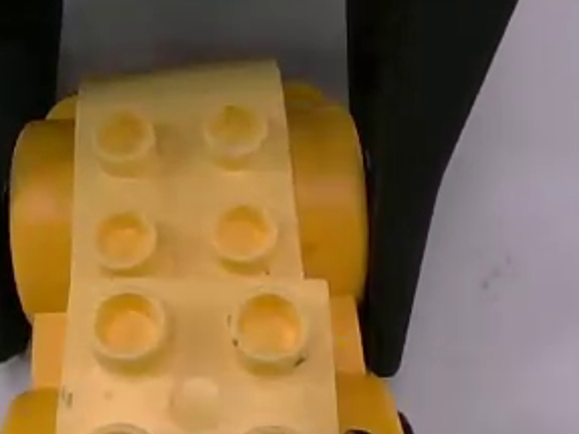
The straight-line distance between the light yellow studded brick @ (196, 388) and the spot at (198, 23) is 10 centimetres.
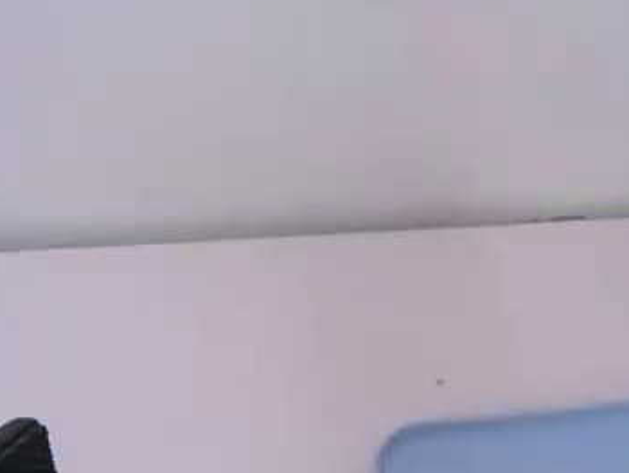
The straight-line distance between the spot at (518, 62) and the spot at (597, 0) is 7 centimetres.
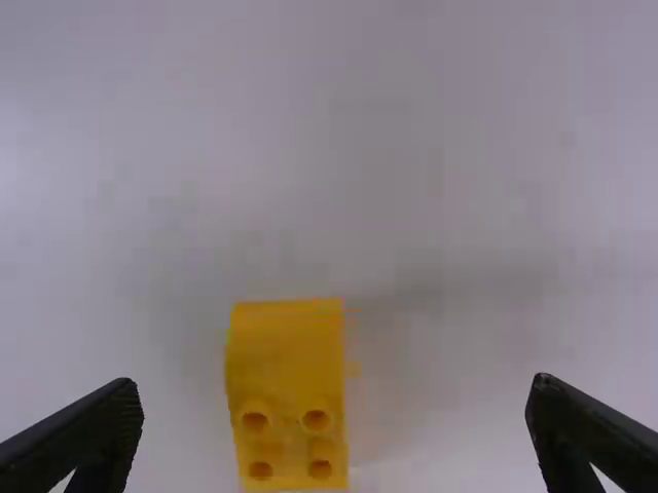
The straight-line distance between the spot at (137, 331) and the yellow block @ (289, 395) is 5 centimetres.
